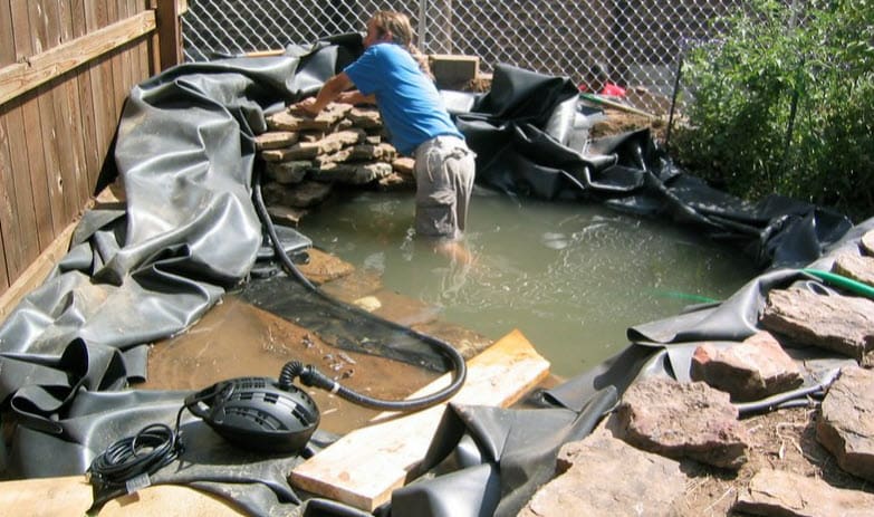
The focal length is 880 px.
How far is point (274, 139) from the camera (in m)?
6.191
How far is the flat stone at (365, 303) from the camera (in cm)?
493.4
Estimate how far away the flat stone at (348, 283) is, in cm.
517.6
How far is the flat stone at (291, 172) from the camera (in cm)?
622.5
